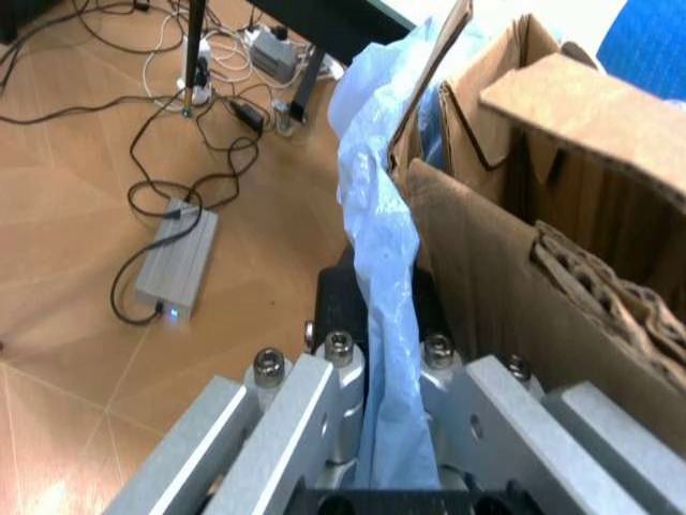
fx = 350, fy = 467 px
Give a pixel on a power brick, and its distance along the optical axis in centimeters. (177,264), 87.0 cm
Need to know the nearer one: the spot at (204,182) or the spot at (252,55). spot at (204,182)
